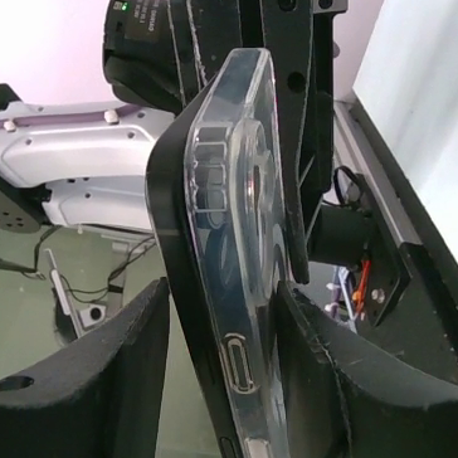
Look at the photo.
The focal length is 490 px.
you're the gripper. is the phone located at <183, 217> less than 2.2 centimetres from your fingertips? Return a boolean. False
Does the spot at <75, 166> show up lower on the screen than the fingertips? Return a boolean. False
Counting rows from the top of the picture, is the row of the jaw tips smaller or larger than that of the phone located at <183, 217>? Larger
